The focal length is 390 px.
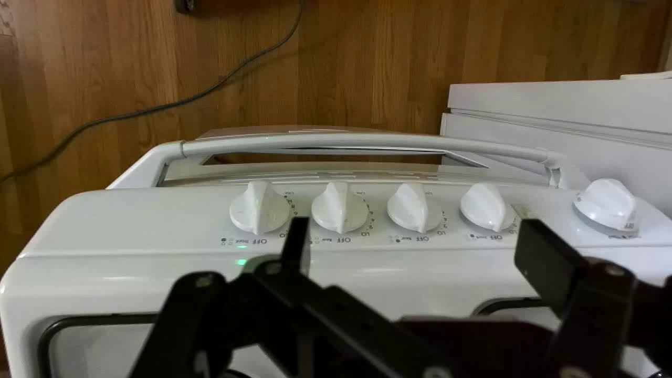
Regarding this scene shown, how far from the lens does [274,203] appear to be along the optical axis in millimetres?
327

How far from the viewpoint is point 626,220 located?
362 millimetres

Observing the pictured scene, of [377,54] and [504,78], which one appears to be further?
[504,78]

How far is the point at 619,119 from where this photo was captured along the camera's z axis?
0.592m

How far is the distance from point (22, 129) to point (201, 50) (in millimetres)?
551

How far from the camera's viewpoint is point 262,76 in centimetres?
116.1

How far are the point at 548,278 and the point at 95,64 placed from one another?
49.90 inches

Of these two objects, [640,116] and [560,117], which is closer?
[640,116]

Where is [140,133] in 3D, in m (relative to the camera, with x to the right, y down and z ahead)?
(-0.588, -0.170, 1.145)

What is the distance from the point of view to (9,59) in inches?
40.98

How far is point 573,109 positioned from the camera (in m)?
0.690

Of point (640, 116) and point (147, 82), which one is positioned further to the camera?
point (147, 82)

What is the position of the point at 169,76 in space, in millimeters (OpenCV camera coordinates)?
(-492, -332, 1119)

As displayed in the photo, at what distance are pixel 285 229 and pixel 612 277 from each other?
249 mm

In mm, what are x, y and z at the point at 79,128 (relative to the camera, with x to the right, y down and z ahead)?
(-751, -179, 1116)

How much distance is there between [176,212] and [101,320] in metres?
0.099

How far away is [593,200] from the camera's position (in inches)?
15.21

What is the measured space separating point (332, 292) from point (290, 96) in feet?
3.768

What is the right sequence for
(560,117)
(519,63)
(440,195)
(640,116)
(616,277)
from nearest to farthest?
1. (616,277)
2. (440,195)
3. (640,116)
4. (560,117)
5. (519,63)

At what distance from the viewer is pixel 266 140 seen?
0.439 metres

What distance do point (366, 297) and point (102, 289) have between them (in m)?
0.193

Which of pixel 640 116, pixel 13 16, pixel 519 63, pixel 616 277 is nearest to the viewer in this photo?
pixel 616 277

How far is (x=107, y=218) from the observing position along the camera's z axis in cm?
32.3
